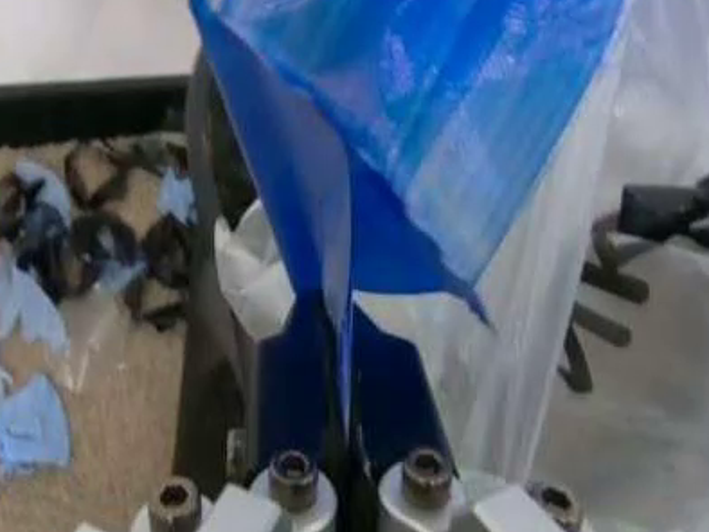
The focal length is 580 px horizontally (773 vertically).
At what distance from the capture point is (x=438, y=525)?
0.281ft

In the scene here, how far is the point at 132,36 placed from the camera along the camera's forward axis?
50.6cm

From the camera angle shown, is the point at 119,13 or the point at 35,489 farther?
the point at 119,13

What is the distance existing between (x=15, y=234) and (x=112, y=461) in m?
0.167

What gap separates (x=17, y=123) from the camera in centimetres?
49.4

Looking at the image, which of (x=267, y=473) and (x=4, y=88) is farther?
(x=4, y=88)

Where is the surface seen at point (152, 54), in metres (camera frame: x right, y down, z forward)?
(-0.184, -0.145, 0.526)

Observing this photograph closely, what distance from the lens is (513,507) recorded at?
0.078 metres

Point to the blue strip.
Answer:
(418, 83)

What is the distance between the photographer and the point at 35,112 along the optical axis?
49.7cm

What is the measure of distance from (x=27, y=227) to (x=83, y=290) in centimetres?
6.0

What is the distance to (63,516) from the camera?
15.25 inches

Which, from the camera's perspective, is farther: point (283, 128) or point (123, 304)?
point (123, 304)

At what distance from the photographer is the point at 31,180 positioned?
1.570ft

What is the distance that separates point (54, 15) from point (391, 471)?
0.476 meters

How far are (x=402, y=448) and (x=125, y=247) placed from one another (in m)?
0.458

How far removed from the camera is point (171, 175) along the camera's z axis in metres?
0.550

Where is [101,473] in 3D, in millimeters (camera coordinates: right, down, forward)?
(-189, 117, 413)
